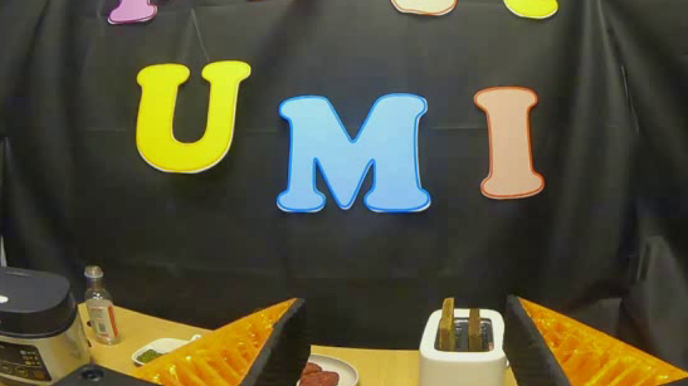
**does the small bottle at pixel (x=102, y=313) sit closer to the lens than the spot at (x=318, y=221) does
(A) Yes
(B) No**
(A)

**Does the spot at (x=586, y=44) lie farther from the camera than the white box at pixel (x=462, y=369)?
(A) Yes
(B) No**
(A)

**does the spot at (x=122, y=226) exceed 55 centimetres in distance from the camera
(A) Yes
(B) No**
(A)

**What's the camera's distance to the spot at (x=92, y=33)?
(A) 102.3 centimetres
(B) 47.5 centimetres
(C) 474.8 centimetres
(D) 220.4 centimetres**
(A)

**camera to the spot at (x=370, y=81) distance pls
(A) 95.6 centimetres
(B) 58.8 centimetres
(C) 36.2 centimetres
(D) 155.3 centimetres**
(A)

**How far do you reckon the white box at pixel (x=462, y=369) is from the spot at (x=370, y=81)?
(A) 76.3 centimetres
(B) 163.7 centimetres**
(A)

